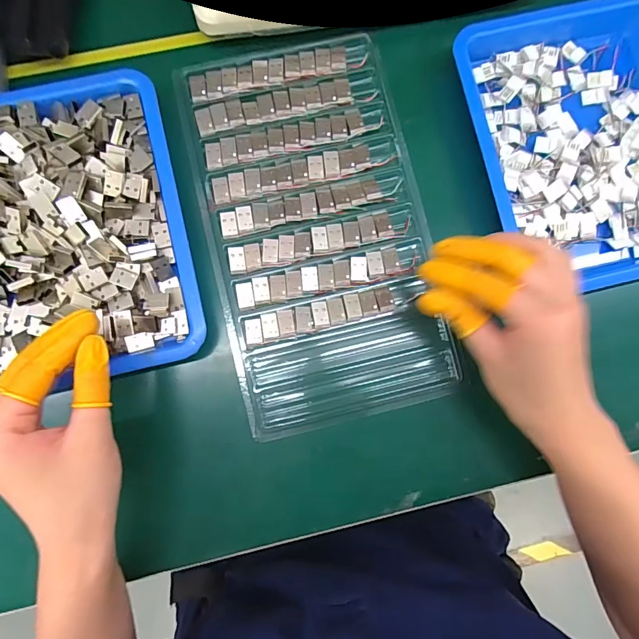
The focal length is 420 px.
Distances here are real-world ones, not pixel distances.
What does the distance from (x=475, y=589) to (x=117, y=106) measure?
404 millimetres

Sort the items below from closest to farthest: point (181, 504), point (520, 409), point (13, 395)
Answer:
point (13, 395) → point (520, 409) → point (181, 504)

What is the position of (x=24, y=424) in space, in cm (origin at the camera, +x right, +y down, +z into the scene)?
(-15.6, 5.6, 22.2)

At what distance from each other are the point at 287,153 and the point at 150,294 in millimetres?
149

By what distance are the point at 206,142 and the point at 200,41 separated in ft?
0.269

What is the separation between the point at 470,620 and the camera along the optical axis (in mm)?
215

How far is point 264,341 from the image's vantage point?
1.021ft

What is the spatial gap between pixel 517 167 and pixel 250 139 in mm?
209

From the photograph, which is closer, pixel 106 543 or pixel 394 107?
pixel 106 543

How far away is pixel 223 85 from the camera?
1.073ft

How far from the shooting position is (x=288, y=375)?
1.037 ft

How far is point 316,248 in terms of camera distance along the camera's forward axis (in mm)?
317

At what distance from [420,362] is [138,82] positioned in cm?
29.3

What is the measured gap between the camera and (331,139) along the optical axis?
1.071ft

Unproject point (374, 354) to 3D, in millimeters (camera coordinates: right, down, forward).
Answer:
(42, 27, 324)

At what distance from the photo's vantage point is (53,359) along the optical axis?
236mm

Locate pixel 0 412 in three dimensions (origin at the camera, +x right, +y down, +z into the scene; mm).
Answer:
(-167, 49, 220)

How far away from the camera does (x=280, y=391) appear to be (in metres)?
0.314

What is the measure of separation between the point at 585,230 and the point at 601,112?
0.330 feet

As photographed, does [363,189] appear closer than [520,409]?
No

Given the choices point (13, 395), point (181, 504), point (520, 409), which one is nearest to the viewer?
point (13, 395)

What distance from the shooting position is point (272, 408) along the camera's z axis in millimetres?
310
